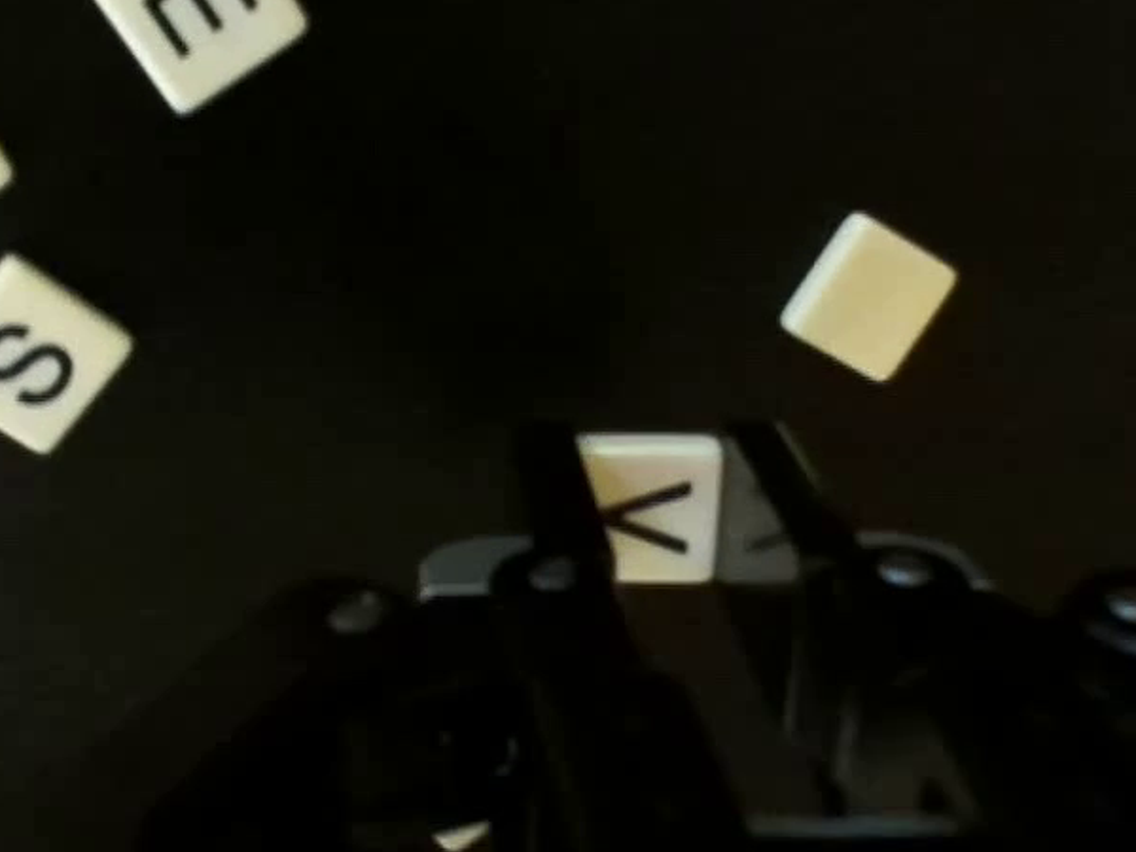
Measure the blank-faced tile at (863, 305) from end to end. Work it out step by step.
True size ≈ 2.0 cm
Edges: (830, 357), (908, 239)
Size in pixels = √((908 − 830)² + (357 − 239)²) = 141 px
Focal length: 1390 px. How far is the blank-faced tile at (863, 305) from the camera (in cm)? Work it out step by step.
Distance = focal length × true size / size in pixels = 1390 × 2.0 / 141 = 19.7 cm
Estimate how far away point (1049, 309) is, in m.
0.205
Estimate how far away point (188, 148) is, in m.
0.168
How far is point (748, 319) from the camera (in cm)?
19.4
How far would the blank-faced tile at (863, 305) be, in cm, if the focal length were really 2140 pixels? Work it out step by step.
Distance = focal length × true size / size in pixels = 2140 × 2.0 / 141 = 30.4 cm
